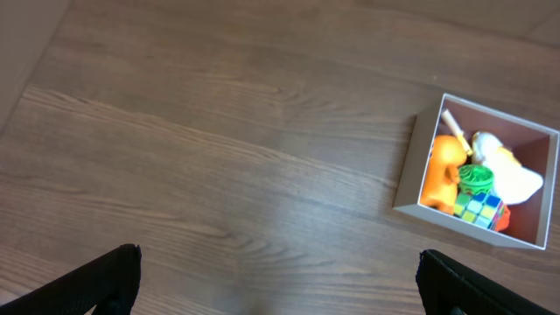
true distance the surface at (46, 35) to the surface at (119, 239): 44.2cm
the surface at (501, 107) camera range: 56.1cm
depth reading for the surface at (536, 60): 59.0cm
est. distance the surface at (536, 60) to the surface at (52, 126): 97.2cm
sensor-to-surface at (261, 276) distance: 47.0cm
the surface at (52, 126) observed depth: 52.2cm
